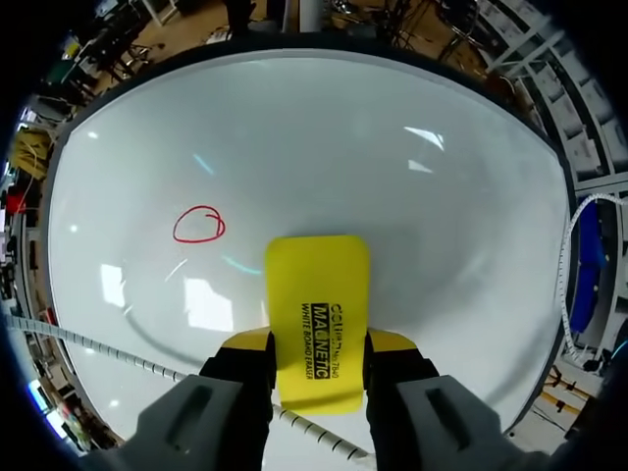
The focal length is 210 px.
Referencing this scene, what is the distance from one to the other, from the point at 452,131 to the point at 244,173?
165mm

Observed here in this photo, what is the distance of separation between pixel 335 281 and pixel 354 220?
0.048 m

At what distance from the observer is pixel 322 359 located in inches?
3.40

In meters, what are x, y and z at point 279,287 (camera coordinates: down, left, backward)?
(0.021, 0.018, -0.088)

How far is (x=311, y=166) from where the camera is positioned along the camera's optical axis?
121 mm

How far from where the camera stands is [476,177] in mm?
128

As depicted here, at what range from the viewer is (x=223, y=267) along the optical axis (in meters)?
0.118

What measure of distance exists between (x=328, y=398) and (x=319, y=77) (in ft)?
0.695

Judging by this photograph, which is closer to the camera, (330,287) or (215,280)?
(330,287)

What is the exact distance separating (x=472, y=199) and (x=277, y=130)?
0.502 ft

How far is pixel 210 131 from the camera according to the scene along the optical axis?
4.66 inches

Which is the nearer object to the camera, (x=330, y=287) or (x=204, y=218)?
(x=330, y=287)

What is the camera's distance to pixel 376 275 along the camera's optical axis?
0.122 metres

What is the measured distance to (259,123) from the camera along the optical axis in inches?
4.73

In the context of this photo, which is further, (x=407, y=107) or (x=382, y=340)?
(x=407, y=107)

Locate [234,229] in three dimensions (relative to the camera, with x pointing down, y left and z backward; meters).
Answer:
(-0.007, 0.052, -0.119)

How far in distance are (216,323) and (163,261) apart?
0.058 m

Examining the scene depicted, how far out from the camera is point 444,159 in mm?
126

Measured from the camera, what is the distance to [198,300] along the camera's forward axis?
117mm

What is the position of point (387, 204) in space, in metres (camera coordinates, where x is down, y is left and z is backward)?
(-0.022, -0.042, -0.123)

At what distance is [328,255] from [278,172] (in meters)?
0.065
